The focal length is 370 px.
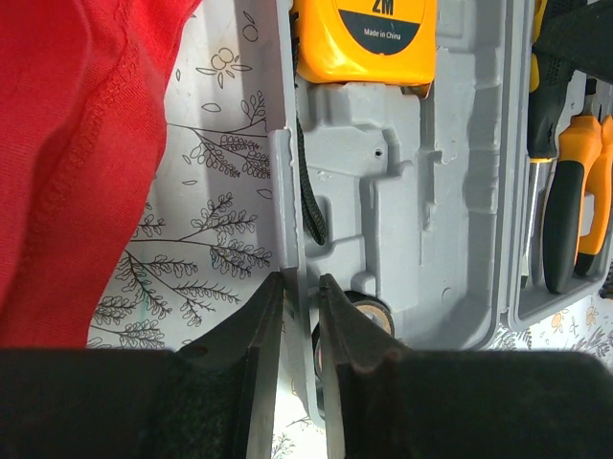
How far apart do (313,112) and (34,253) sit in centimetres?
9.6

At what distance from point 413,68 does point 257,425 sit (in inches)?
5.07

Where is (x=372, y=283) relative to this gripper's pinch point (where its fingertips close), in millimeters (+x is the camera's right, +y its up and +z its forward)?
(30, -2, 9)

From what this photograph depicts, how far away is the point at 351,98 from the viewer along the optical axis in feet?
0.43

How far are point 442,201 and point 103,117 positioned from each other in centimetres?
14.8

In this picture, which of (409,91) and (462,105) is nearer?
(409,91)

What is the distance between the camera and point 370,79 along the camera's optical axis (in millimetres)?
132

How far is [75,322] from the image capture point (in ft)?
0.28

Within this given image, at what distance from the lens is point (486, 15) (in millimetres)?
166

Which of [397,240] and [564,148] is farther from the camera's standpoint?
[564,148]

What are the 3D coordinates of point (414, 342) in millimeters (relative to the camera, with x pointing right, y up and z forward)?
(55, -57, 196)

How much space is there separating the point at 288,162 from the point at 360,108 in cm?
3.4

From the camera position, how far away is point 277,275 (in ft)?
0.45

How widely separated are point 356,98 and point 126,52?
0.245 ft

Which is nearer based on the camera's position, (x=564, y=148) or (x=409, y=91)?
(x=409, y=91)

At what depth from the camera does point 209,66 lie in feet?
0.42

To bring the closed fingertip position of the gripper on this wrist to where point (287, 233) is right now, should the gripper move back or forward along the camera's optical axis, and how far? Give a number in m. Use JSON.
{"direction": "back", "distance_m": 0.019}

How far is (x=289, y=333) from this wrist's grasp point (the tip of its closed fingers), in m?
0.02

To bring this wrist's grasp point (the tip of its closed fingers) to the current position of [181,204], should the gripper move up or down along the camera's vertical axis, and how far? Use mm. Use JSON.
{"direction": "up", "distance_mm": 29}

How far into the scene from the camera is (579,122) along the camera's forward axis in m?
0.20

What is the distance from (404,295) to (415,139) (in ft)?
0.23

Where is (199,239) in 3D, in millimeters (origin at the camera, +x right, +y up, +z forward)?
(-40, -2, 136)

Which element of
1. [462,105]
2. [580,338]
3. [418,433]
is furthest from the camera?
[580,338]

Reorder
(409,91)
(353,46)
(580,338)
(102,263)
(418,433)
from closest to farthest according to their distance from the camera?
(418,433) < (102,263) < (353,46) < (409,91) < (580,338)

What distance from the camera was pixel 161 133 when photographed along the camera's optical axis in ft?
0.36

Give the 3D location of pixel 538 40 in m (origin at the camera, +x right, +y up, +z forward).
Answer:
(0.108, 0.091, 0.172)

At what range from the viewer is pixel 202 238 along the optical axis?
13.6cm
